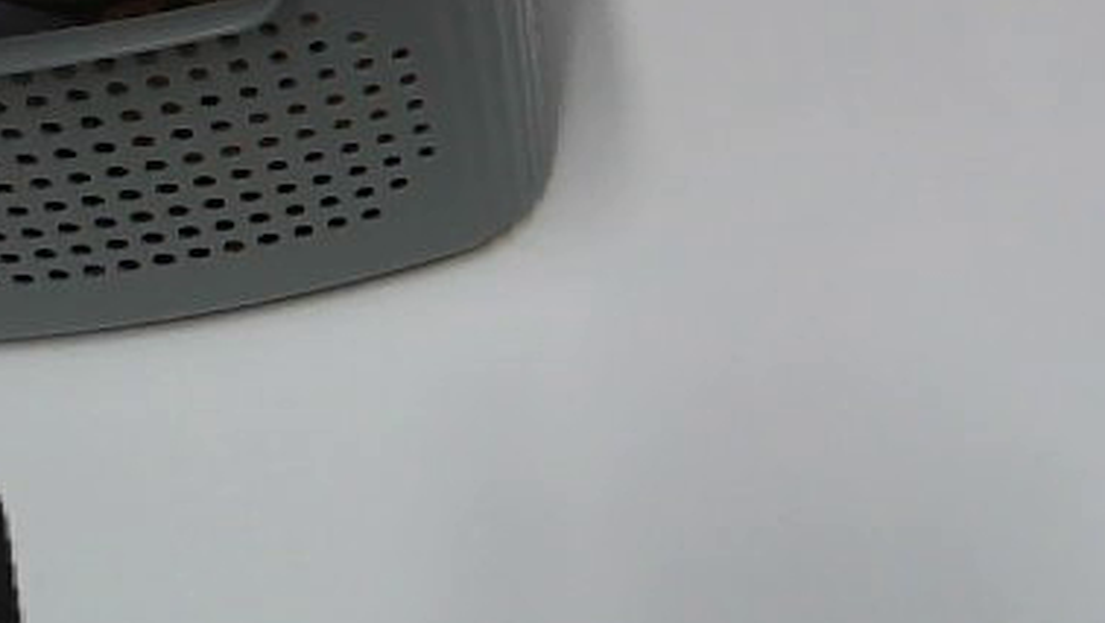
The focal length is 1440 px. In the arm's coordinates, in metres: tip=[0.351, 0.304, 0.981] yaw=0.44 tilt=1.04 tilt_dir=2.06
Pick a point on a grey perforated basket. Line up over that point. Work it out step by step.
Grey perforated basket: at (156, 153)
Going straight down, the gripper lands: below the picture
Offset right in the picture ≈ -0.126 m
Offset up in the picture ≈ 0.203 m
Picture right, in the arm's axes = (cos(yaw), sin(yaw)) = (cos(0.44), sin(0.44)) = (0.905, 0.426)
Picture up, in the arm's axes = (-sin(yaw), cos(yaw)) = (-0.426, 0.905)
Move = offset right × picture right + offset up × picture up = -0.126 × (0.905, 0.426) + 0.203 × (-0.426, 0.905) = (-0.201, 0.130) m
Target = tip + move = (0.351, 0.304) + (-0.201, 0.130) = (0.150, 0.434) m
Length of the move = √((-0.201)² + 0.130²) = 0.239 m
Lined up before moving (within 0.02 m)? 0.239 ≥ 0.02, so no
